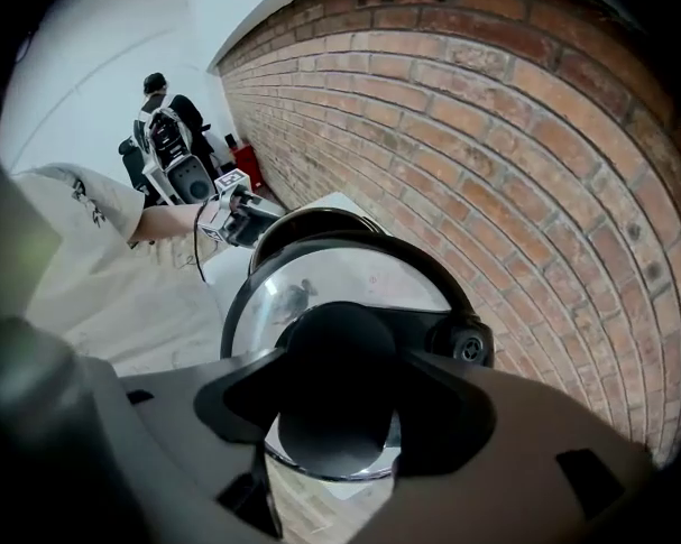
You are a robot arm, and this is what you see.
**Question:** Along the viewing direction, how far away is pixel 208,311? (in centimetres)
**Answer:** Looks like 37.8 cm.

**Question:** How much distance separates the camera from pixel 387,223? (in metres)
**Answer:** It's 0.537 m away.

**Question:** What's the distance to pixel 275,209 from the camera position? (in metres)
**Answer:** About 0.307 m.

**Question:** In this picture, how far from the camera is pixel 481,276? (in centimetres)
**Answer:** It's about 34.4 cm away.

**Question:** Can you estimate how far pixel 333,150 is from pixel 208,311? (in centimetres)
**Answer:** Approximately 65.2 cm.

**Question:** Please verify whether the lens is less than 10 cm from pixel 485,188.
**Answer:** No

